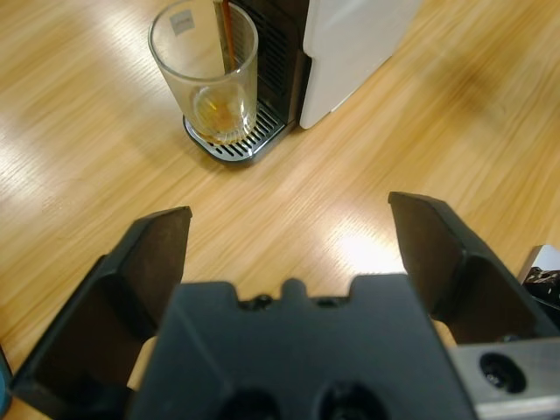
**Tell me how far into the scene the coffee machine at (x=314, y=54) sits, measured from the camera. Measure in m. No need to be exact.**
0.18

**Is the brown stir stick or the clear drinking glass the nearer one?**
brown stir stick

